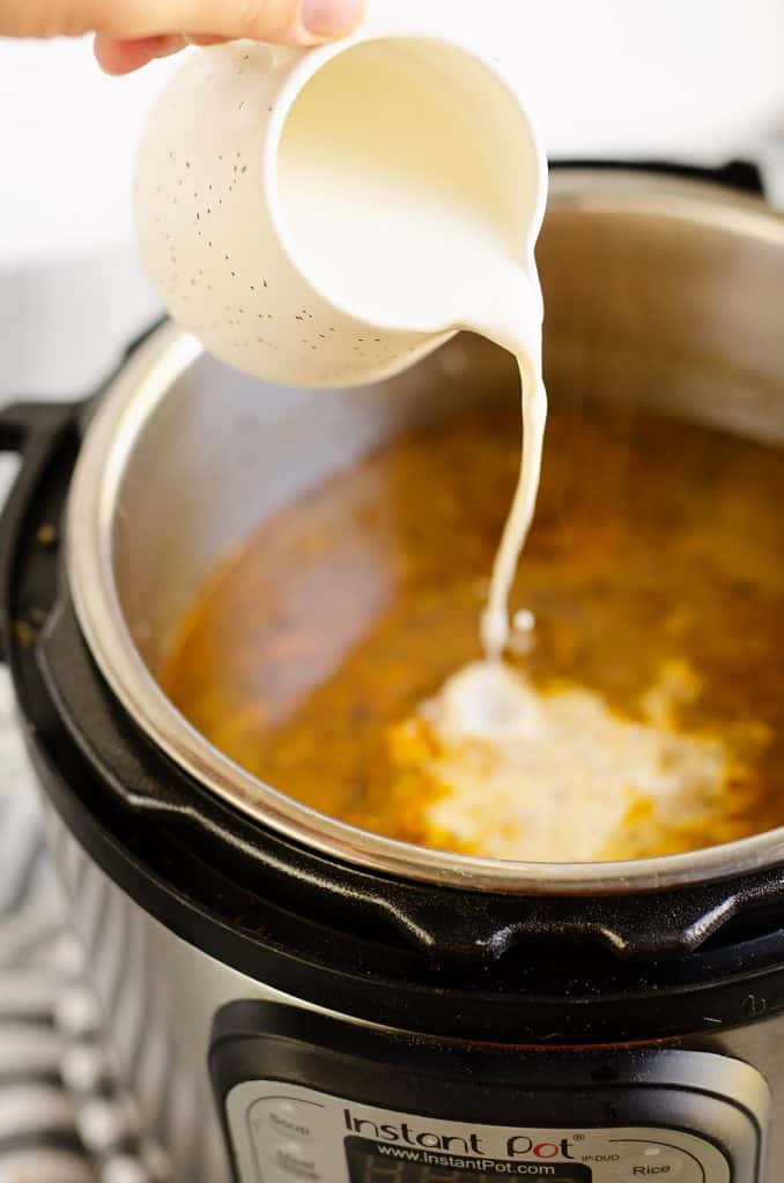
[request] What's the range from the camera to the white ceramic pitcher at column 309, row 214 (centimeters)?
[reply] 54.7
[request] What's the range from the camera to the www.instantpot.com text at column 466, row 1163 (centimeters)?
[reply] 55.4
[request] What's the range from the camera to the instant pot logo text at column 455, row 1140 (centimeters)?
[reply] 54.9
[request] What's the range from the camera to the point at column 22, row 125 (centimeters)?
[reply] 81.4
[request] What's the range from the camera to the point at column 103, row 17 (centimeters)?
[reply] 49.2
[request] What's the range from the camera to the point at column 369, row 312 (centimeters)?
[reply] 53.5
